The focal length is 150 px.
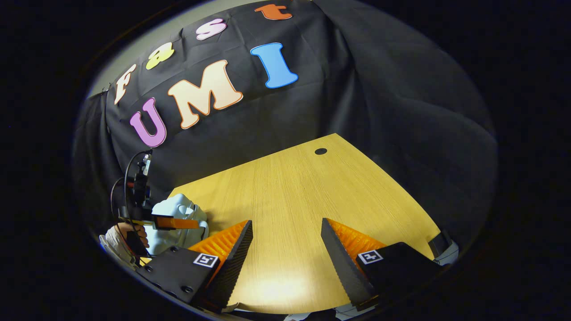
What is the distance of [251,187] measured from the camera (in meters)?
0.577

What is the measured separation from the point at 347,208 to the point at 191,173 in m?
0.886

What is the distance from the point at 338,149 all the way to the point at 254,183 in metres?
0.402

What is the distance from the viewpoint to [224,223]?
17.15 inches

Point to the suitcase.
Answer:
[177, 206]

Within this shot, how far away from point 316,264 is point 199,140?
0.814 m

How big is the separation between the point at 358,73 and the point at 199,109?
0.889m

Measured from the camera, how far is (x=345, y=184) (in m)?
0.418

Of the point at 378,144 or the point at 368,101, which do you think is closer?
the point at 368,101

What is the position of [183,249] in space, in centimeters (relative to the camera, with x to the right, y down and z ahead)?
(-7.4, 7.0, 6.5)

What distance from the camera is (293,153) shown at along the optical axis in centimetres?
71.3

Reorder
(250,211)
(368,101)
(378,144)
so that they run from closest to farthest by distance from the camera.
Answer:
(250,211), (368,101), (378,144)

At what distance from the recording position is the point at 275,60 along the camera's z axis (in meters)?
0.533

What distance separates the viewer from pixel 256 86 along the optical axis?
1.971 feet

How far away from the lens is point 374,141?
2.507 ft

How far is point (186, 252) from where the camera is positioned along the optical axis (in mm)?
63

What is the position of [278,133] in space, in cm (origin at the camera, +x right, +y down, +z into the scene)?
(-4.0, -19.0, 74.6)

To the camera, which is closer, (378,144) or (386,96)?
(386,96)
